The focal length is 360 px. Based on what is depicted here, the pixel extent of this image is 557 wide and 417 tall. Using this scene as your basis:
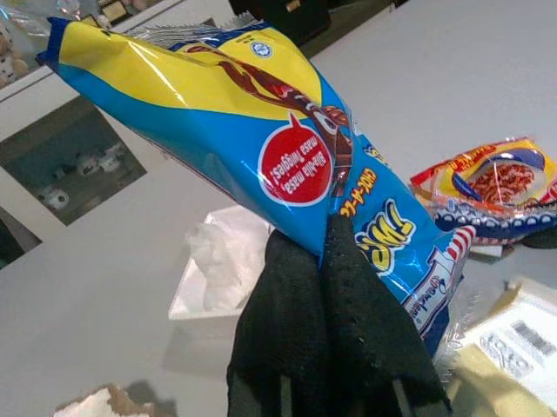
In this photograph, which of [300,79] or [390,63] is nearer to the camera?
[300,79]

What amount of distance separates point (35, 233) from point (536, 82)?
1.026 metres

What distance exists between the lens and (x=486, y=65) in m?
0.386

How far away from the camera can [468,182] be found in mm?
239

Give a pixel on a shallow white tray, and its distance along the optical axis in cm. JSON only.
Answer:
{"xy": [191, 296], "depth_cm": 27.7}

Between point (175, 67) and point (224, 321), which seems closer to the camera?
point (175, 67)

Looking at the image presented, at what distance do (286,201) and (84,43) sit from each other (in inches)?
2.03

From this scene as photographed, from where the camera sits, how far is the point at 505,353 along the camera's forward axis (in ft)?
0.527

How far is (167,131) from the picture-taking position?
0.075 meters

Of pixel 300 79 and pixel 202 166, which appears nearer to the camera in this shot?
pixel 202 166

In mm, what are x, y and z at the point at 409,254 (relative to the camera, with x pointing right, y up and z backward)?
(42, -15, -115)

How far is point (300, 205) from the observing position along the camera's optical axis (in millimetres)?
83

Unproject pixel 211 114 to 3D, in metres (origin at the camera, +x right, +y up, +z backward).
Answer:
(-0.015, 0.020, -0.075)

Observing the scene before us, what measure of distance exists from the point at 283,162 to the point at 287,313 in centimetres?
3.7

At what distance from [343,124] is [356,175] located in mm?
19

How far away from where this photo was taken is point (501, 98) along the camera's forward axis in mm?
334

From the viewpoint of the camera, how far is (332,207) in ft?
0.339

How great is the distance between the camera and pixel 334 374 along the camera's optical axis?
60 mm
